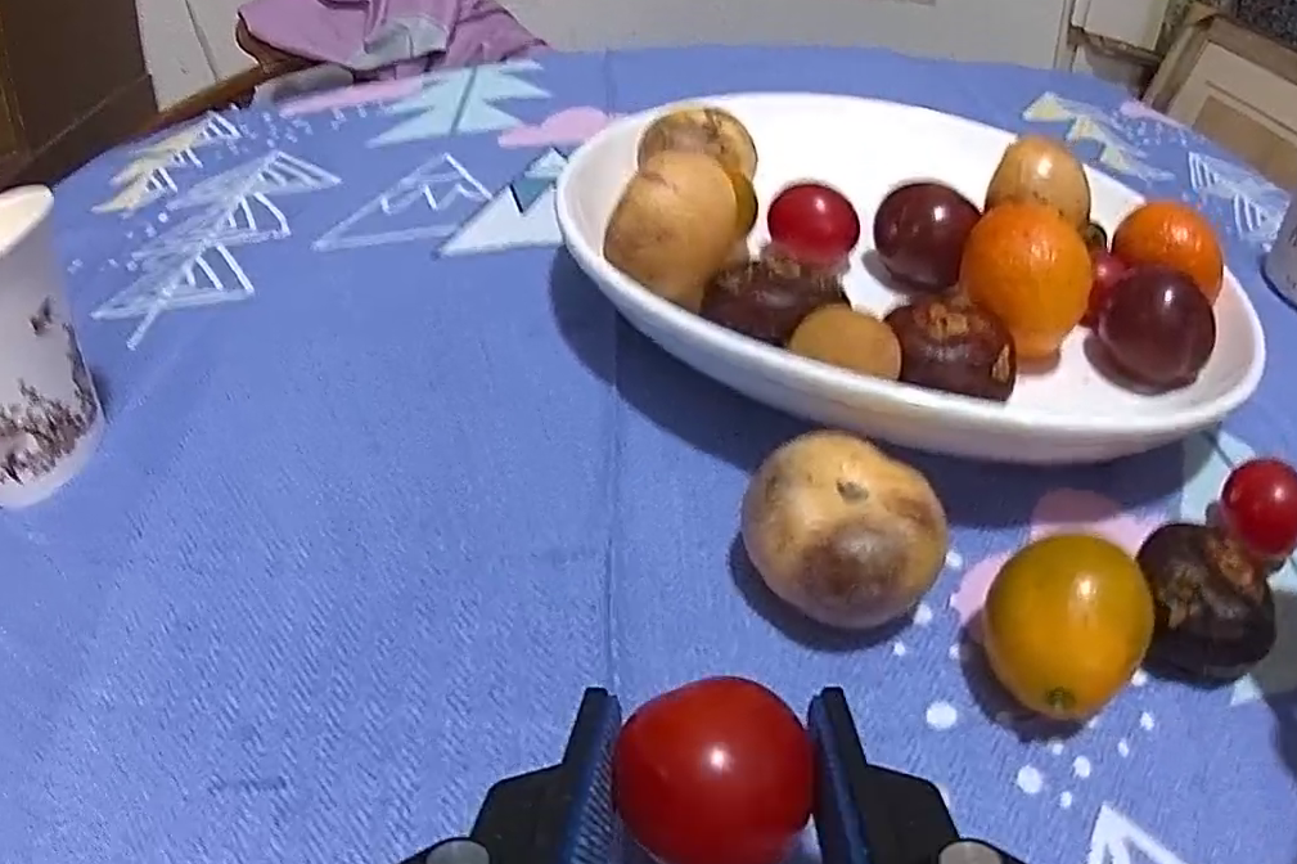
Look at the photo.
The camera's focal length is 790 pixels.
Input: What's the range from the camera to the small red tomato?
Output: 180 millimeters
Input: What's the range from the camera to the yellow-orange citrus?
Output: 140 millimeters
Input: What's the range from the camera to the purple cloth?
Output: 804 millimeters
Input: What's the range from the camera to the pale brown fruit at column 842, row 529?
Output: 154 millimeters
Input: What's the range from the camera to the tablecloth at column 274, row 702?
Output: 149 millimeters
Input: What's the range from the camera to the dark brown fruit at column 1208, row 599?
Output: 156 millimeters
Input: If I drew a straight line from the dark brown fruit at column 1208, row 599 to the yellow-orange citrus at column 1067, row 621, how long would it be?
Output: 49 millimeters
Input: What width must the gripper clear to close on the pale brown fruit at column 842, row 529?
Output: 43 millimeters
